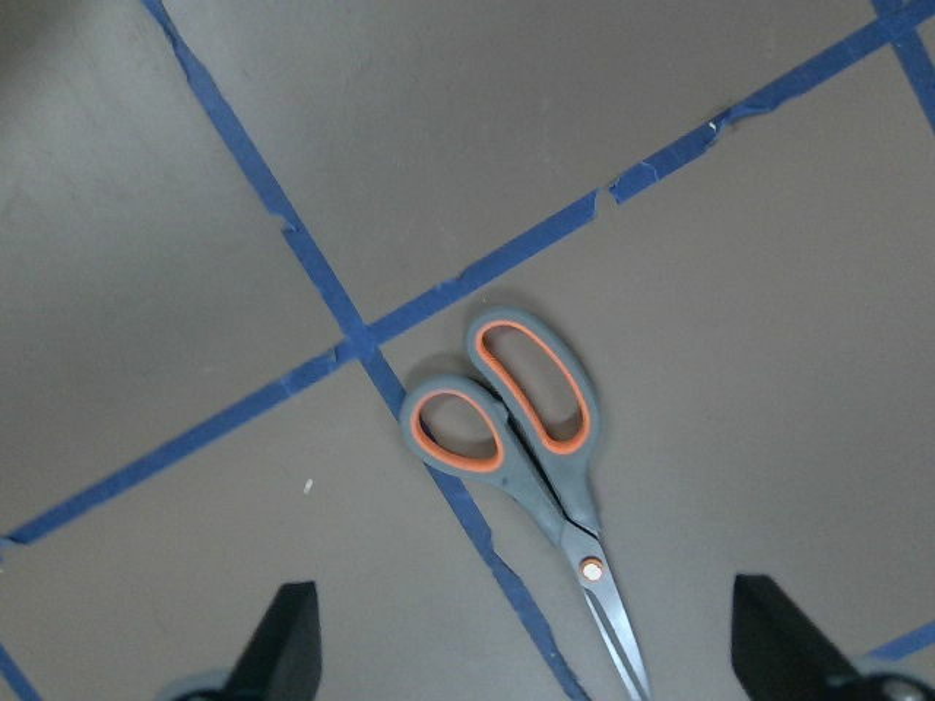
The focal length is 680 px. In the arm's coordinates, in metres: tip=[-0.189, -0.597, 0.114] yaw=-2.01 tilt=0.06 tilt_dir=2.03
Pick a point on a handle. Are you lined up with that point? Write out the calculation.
Handle: at (563, 459)
Going straight down, the gripper lands at: (510, 450)
Gap right in the image ~ 0.021 m
Gap up in the image ~ -0.003 m
Image right, in the arm's axes = (cos(yaw), sin(yaw)) = (cos(-2.01), sin(-2.01)) = (-0.425, -0.905)
Image up, in the arm's axes = (-sin(yaw), cos(yaw)) = (0.905, -0.425)
Move = gap right * image right + gap up * image up = 0.021 * (-0.425, -0.905) + (-0.003) * (0.905, -0.425) = (-0.012, -0.018) m
Goal = tip + move = (-0.189, -0.597) + (-0.012, -0.018) = (-0.201, -0.615) m
Length of the move = sqrt((-0.012)**2 + (-0.018)**2) = 0.022 m
Lined up (within 0.02 m)? 0.022 >= 0.02, so no
